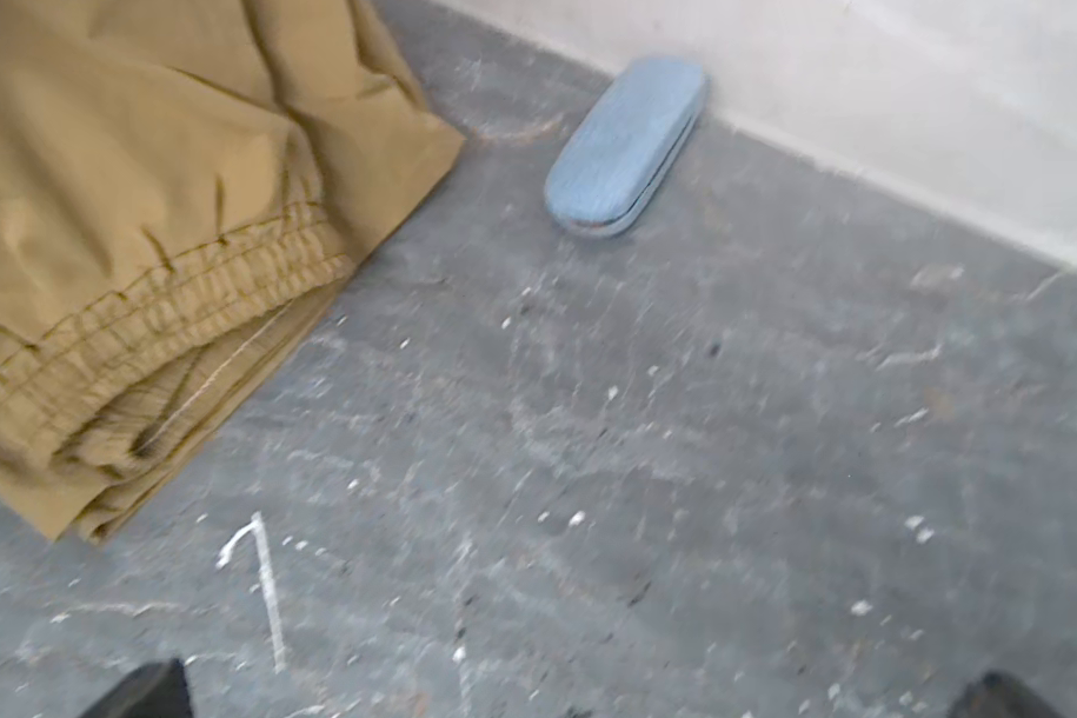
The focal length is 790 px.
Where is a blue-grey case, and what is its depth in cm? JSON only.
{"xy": [607, 172], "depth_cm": 48.7}
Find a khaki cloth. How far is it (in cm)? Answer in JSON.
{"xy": [27, 138], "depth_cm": 34.8}
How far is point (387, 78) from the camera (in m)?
0.466
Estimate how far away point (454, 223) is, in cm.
49.6
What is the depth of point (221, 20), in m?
0.384
